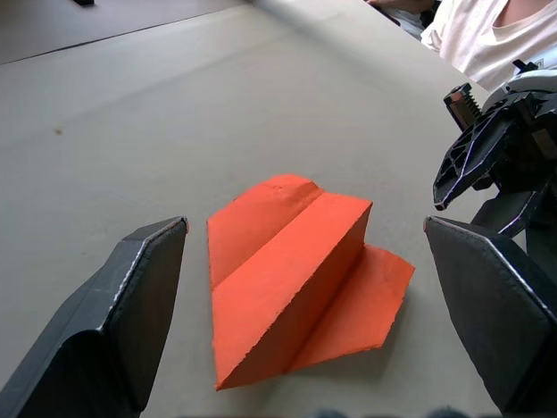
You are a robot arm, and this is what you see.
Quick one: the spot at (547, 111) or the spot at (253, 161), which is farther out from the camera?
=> spot at (253, 161)
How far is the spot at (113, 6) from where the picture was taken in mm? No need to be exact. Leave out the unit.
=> 270
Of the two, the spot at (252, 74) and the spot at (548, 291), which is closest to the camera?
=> spot at (548, 291)
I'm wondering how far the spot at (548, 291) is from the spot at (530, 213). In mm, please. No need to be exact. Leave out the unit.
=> 135
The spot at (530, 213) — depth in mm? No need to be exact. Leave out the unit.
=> 172
